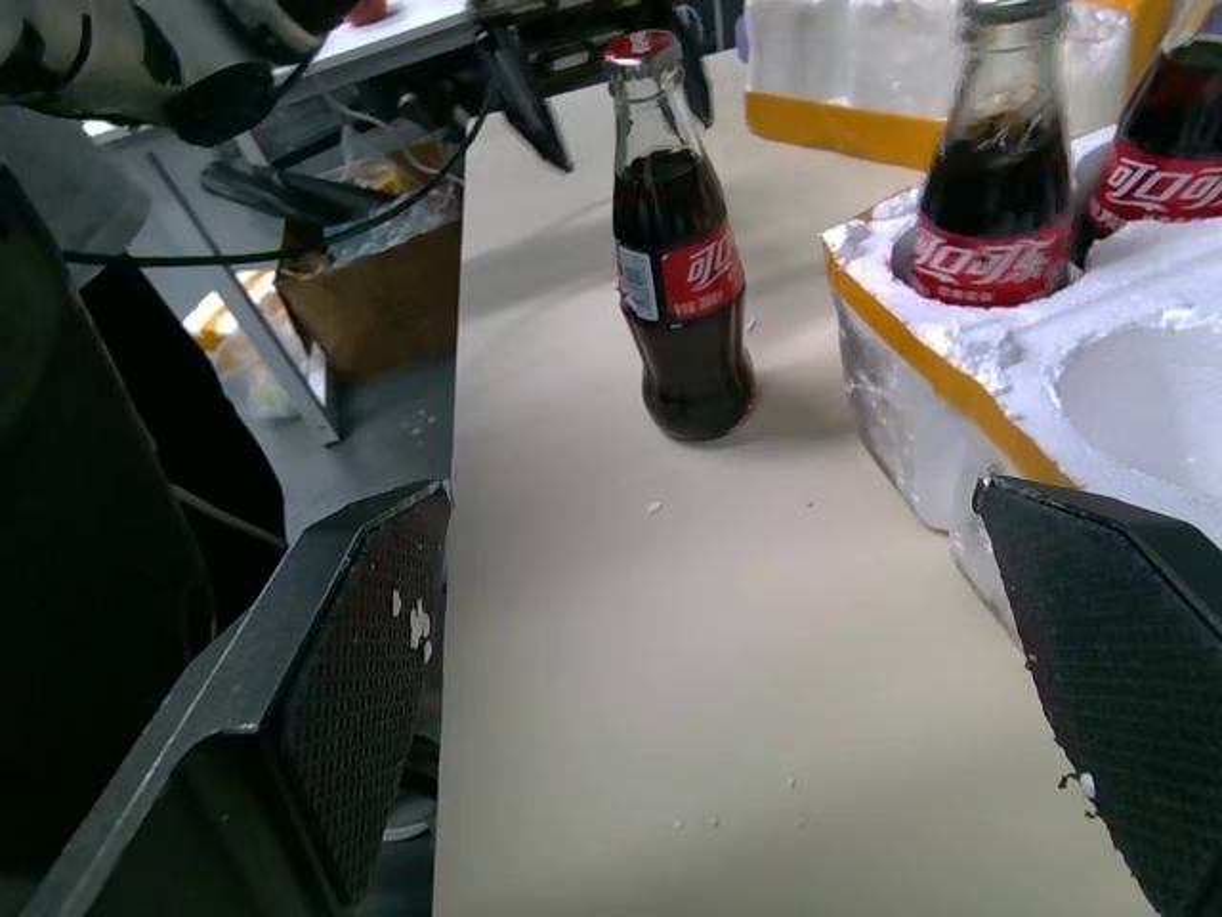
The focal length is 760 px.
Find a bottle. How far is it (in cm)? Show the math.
Location: (676, 253)
Opposite edges: (618, 241), (730, 229)
Size in the image = sqrt((730 - 618)^2 + (241 - 229)^2) = 113 px
True size ≈ 4.7 cm
Distance = focal length * true size / size in the image = 760 * 4.7 / 113 = 31.6 cm
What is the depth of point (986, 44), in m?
0.215
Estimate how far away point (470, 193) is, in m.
0.617
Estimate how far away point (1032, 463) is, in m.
0.206
